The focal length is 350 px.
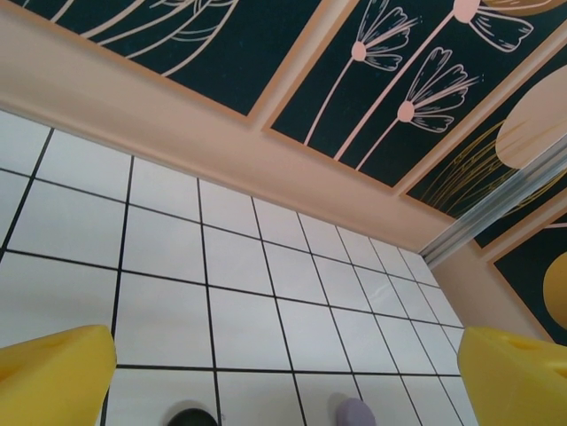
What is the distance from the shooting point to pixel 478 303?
0.80 m

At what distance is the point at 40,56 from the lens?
41.7cm

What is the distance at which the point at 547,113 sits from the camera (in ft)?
2.18

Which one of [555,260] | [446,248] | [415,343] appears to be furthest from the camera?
[446,248]

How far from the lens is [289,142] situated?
1.917 feet

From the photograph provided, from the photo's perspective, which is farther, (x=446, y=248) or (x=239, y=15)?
(x=446, y=248)

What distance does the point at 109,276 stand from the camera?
35.2cm

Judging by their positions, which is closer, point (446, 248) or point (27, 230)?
point (27, 230)

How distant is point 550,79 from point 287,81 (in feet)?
1.56

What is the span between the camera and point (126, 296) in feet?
1.14

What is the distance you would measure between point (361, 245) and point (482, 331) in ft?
2.11

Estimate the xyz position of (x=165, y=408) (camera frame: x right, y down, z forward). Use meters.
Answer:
(-0.100, 0.166, 0.299)

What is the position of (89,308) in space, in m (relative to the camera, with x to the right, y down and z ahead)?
(-0.177, 0.085, 0.319)

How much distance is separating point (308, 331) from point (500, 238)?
1.919 feet

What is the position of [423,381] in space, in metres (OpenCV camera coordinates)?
(0.218, 0.254, 0.533)

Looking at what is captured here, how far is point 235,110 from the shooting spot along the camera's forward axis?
52.3cm

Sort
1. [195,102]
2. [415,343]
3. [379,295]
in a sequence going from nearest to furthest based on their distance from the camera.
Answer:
[195,102] → [415,343] → [379,295]

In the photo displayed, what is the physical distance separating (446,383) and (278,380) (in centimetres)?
33.5

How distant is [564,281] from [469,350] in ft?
2.59

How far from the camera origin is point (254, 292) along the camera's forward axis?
45.4 cm

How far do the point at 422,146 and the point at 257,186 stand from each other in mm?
319

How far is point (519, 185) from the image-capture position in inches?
30.55

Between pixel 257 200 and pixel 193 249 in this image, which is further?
pixel 257 200
